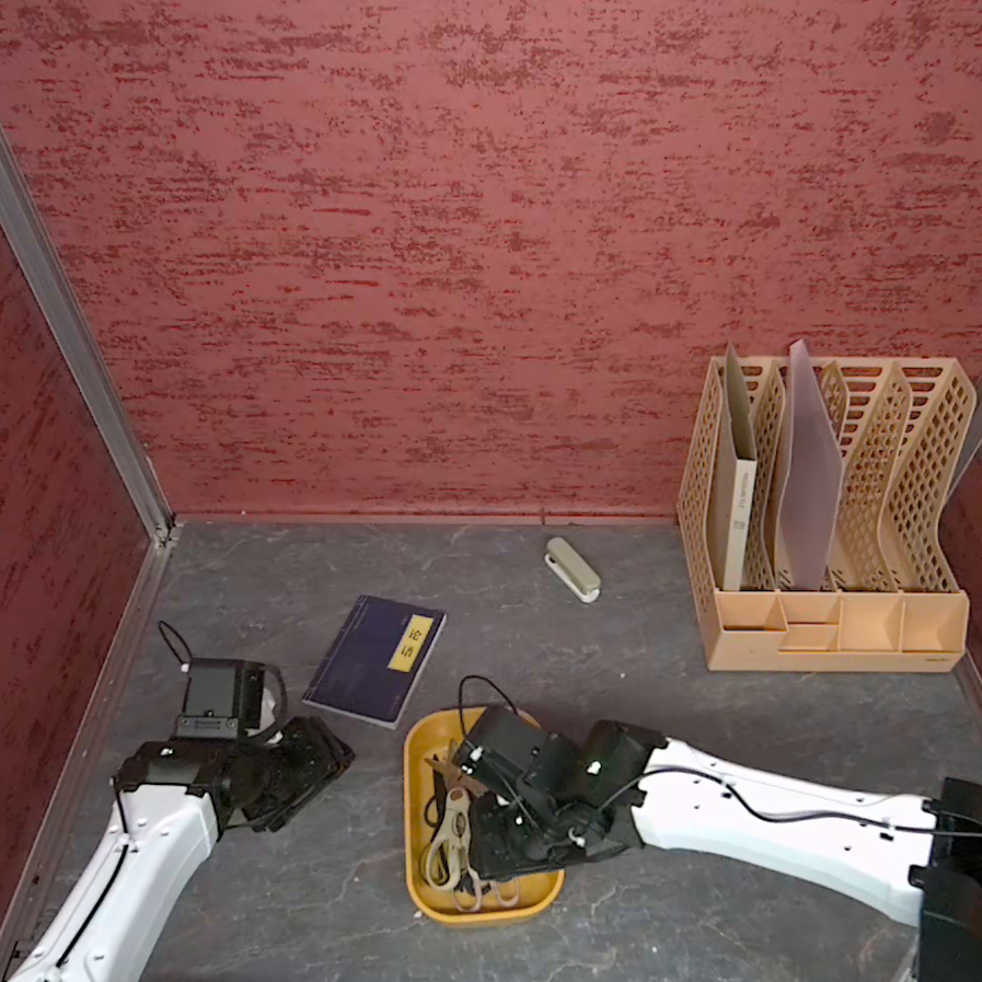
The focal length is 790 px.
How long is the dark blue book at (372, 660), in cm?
18.5
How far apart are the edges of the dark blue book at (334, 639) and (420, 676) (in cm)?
13.2
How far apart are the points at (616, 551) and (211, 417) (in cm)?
62.1
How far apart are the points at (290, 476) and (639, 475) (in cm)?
53.4
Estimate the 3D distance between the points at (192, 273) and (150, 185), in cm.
10.5
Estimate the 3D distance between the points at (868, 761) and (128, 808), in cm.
84.2
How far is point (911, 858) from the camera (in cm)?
45.4
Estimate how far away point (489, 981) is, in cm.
81.8
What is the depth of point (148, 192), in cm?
88.3
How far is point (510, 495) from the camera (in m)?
1.24
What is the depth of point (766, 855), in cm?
50.6
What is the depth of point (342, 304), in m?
0.99
